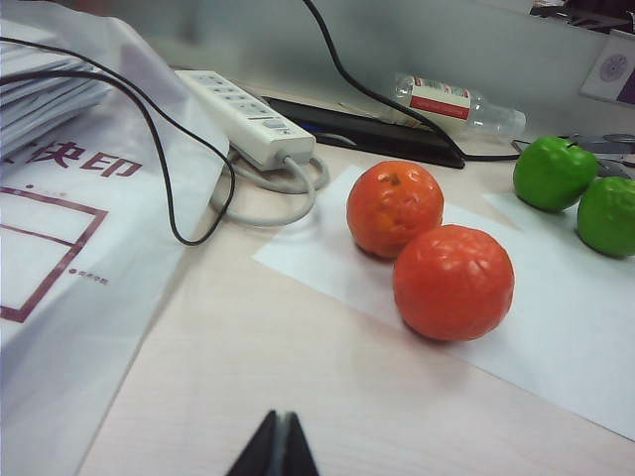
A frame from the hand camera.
- Out of the spot at pixel x=241, y=371 and the spot at pixel x=414, y=51, which is closer in? Tell me briefly.
- Looks like the spot at pixel x=241, y=371.
- What depth does the camera see the spot at pixel x=245, y=71 at in inches? Roughly is fine. Answer in a sentence.
- It's about 25 inches away.
- In this photo, does the spot at pixel x=42, y=130 lie less than 22 inches from the point the shot was taken from?
- Yes
- Does the spot at pixel x=353, y=95 or the spot at pixel x=553, y=191 sit farther from the camera? Answer in a sentence.
- It would be the spot at pixel x=353, y=95.
- I'd like the distance from the camera to the spot at pixel x=194, y=141. Measure in inches. Roughly is fine. Tell me briefly.
- Close to 15 inches.
- In three-dimensional space, how far apart are the spot at pixel x=414, y=51 and the spot at pixel x=353, y=95 in inches? Roughly is fine. Tell me briefly.
- Roughly 4 inches in a straight line.
